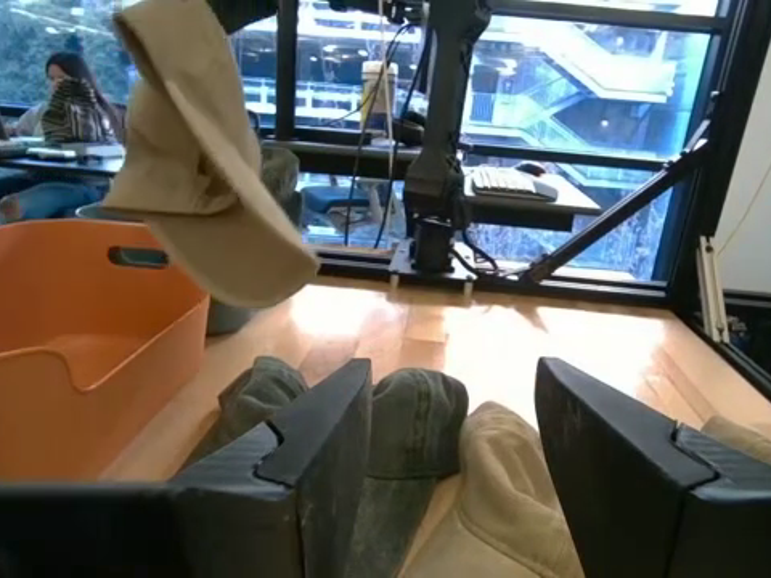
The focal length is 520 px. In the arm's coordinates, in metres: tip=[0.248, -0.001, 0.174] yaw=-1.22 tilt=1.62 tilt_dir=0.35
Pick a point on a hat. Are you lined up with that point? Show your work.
Hat: pixel (503, 538)
Going straight down, the gripper lands: below the image
Gap right in the image ≈ 0.051 m
Gap up in the image ≈ 0.110 m
Image right, in the arm's axes = (cos(yaw), sin(yaw)) = (cos(-1.22), sin(-1.22)) = (0.344, -0.939)
Image up, in the arm's axes = (-sin(yaw), cos(yaw)) = (0.939, 0.344)
Move = gap right × image right + gap up × image up = 0.051 × (0.344, -0.939) + 0.110 × (0.939, 0.344) = (0.121, -0.010) m
Target = tip + move = (0.248, -0.001) + (0.121, -0.010) = (0.369, -0.011) m
Distance to move = √(0.121² + (-0.010)²) = 0.121 m
Lined up (within 0.02 m)? 0.121 ≥ 0.02, so no
